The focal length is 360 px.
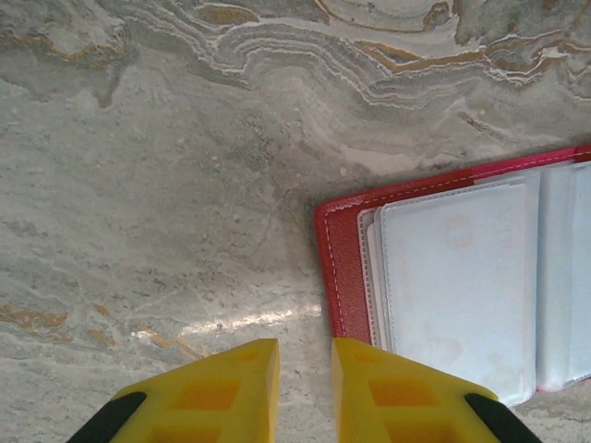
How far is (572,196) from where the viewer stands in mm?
133

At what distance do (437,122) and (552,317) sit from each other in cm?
9.2

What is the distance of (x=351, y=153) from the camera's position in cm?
11.8

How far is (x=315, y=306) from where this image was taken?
129 mm

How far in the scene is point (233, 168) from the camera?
4.40 inches

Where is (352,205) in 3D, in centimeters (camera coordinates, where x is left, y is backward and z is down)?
(-1.7, -11.6, -0.5)

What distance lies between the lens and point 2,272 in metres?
0.105

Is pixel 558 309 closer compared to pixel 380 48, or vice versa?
pixel 380 48

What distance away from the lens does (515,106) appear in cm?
12.6

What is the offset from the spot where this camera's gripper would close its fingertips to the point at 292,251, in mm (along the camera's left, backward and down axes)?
(4, -29, -25)

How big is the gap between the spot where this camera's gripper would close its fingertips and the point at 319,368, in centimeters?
4.7

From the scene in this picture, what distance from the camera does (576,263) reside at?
0.140 metres

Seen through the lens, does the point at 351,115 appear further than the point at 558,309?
No

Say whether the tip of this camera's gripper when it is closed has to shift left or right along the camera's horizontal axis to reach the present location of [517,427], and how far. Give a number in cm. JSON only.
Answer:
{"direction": "right", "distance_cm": 3.1}

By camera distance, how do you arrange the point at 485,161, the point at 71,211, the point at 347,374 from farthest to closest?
the point at 485,161 → the point at 71,211 → the point at 347,374

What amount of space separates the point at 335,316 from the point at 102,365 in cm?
7.9

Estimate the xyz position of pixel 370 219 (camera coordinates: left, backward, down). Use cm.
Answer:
(-2.3, -11.8, -0.1)

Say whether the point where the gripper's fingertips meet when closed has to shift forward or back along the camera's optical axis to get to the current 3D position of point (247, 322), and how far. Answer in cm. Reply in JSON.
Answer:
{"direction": "forward", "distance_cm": 3.2}

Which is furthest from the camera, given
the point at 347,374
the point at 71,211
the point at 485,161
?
the point at 485,161

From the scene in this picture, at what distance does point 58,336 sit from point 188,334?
4.0cm

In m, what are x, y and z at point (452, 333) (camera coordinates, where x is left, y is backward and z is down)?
(-0.055, -0.131, 0.041)

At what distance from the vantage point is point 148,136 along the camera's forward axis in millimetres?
105

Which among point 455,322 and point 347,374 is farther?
point 455,322

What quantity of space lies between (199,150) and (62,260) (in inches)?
2.09

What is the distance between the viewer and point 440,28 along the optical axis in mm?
114

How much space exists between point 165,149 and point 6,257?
2.21 inches
